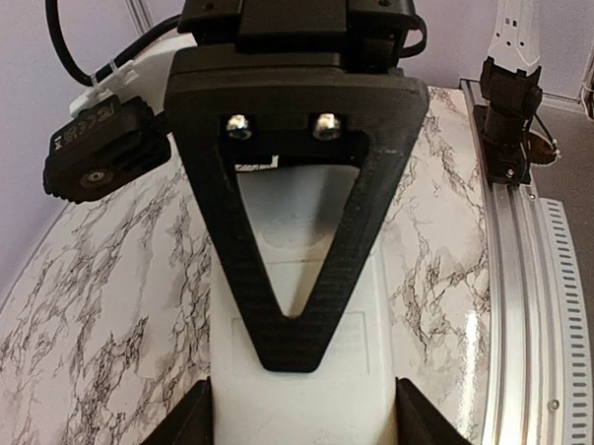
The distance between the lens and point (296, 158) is 0.101 metres.
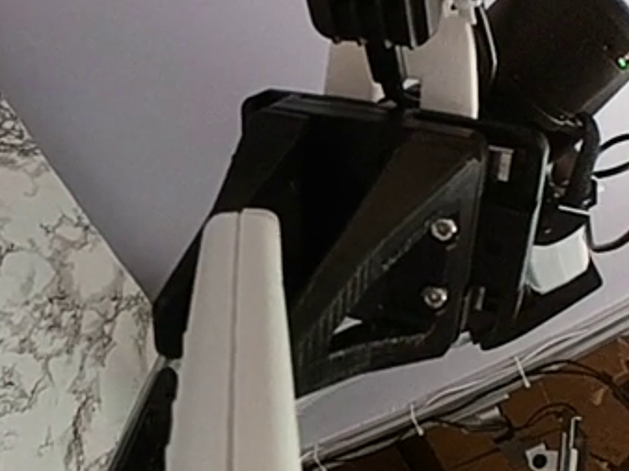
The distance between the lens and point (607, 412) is 2.379 metres.
